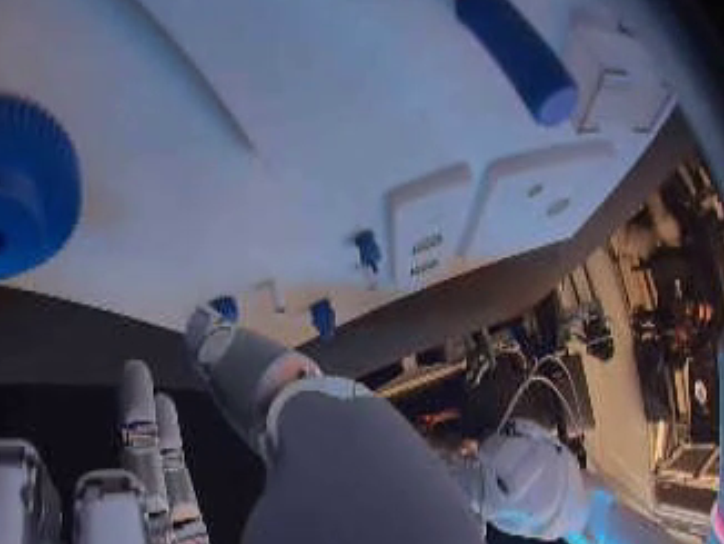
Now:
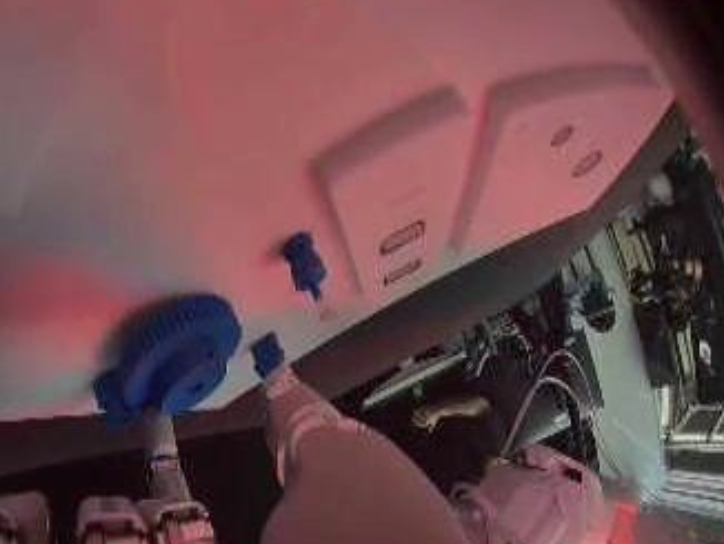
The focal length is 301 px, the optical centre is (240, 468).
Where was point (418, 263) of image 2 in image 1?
[435, 262]
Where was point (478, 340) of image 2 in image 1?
[479, 352]
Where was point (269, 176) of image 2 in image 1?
[365, 197]
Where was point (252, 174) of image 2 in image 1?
[358, 194]
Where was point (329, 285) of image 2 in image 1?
[382, 266]
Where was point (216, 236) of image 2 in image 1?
[328, 222]
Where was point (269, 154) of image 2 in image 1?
[369, 186]
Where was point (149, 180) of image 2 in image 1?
[315, 184]
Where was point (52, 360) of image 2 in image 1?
[204, 273]
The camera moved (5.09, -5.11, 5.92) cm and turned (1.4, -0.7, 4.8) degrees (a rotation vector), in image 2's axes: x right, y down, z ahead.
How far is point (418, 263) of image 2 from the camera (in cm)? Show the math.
In image 1: (435, 262)
Lens distortion: too large to triangulate
Depth ≈ 14.2 cm
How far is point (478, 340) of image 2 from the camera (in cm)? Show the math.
In image 1: (479, 352)
Lens distortion: too large to triangulate
Depth ≈ 102.1 cm
